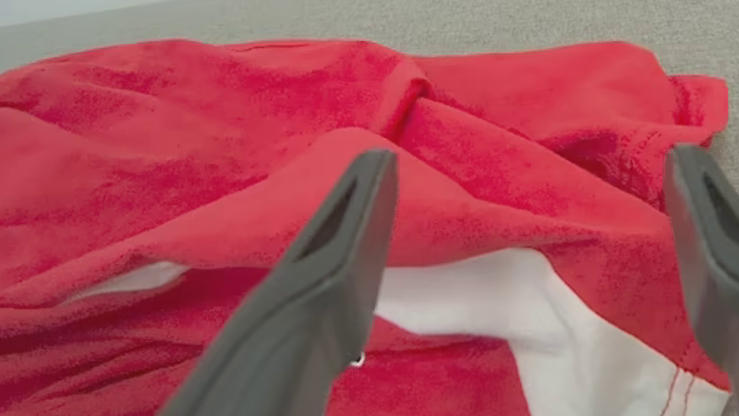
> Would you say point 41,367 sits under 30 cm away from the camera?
yes
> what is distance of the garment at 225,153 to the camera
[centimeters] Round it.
Roughly 25 cm from the viewpoint.
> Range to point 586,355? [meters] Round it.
Its depth is about 0.17 m.
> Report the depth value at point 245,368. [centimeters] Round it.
It's 8 cm away.
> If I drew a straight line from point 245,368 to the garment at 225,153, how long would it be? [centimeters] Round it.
They're about 18 cm apart.
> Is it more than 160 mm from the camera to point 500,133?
yes
